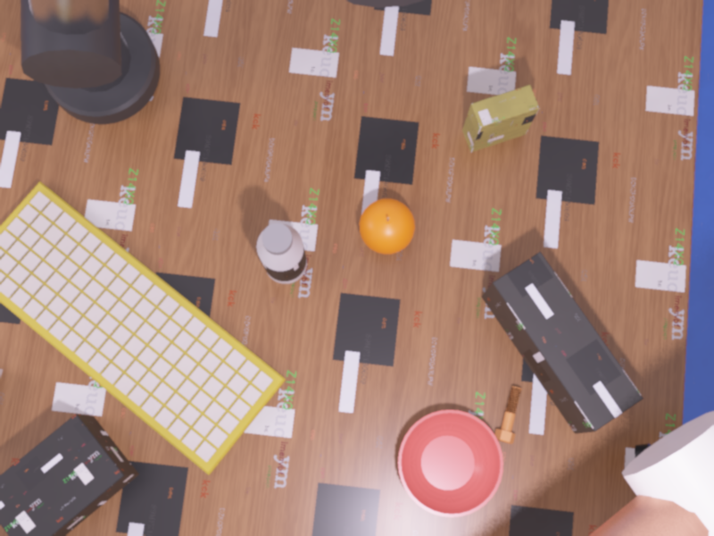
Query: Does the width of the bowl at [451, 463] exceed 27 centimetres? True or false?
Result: false
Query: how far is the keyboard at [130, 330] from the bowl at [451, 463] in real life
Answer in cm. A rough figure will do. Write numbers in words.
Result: thirty-eight centimetres
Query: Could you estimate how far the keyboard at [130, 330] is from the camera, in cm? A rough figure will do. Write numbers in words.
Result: one hundred seven centimetres
